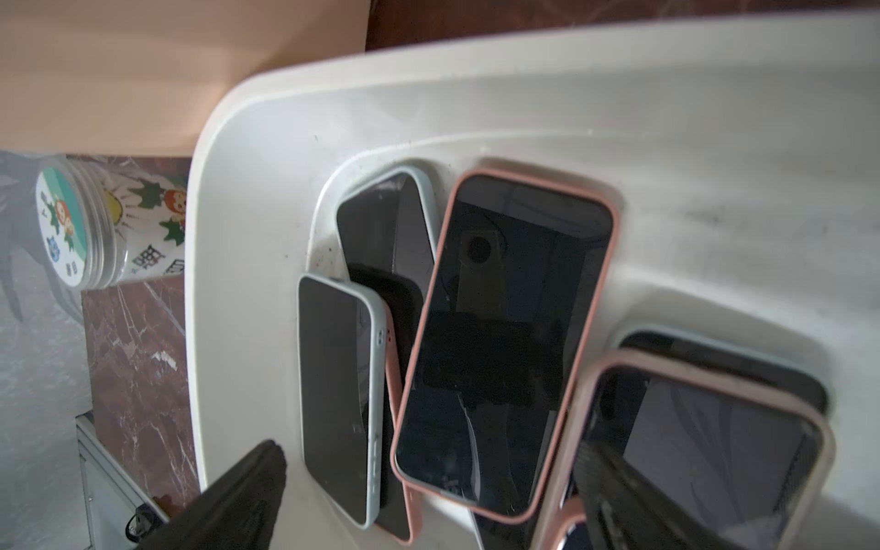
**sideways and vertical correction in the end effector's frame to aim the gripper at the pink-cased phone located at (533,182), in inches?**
Shift 1.7 in to the right and 2.4 in up.

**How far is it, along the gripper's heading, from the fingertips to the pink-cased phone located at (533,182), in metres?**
It's 0.076 m.

